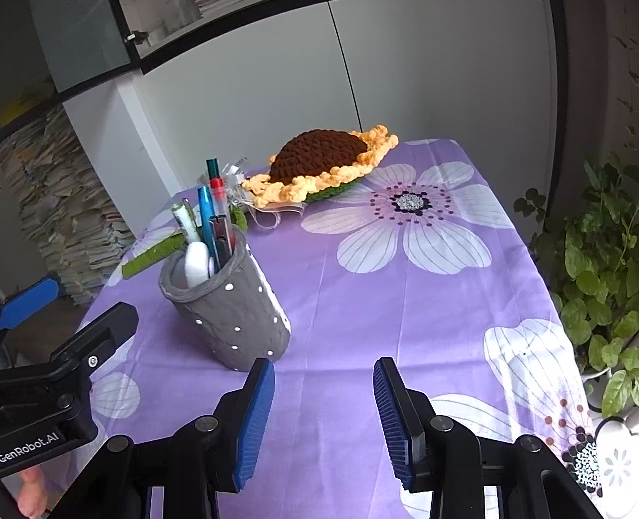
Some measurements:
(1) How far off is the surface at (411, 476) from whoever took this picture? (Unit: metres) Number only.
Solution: 0.061
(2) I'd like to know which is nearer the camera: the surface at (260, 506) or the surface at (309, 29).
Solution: surface at (260, 506)
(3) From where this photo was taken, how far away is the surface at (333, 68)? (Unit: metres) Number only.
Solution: 0.607
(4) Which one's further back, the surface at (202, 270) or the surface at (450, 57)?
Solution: surface at (450, 57)
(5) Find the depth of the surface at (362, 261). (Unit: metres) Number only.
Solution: 0.304
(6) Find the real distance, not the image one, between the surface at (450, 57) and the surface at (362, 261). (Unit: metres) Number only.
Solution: 0.589
